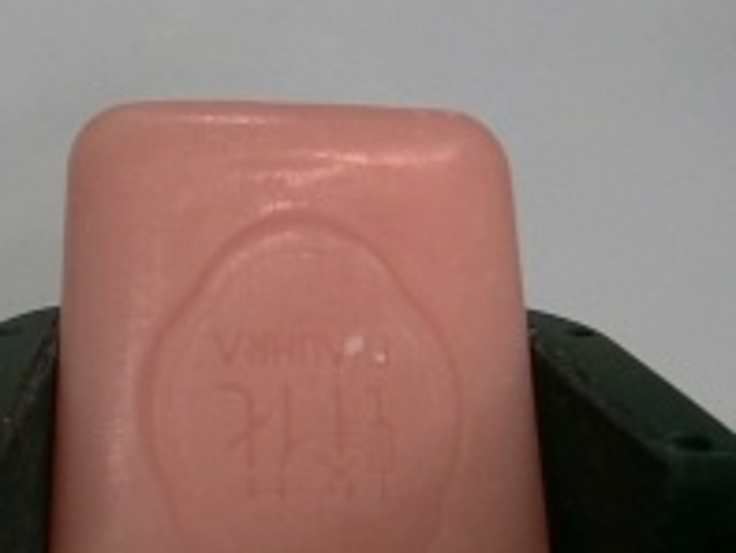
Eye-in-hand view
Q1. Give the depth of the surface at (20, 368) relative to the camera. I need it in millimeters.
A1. I'd estimate 71mm.

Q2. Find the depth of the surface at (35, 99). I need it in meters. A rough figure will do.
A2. Roughly 0.23m.

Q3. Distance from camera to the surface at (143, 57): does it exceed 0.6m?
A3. no

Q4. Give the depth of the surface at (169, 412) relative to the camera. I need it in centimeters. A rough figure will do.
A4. Maybe 7cm.

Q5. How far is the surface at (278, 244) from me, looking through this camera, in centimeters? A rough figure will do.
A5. Depth: 8cm.

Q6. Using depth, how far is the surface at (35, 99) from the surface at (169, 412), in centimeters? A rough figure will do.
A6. Approximately 20cm.

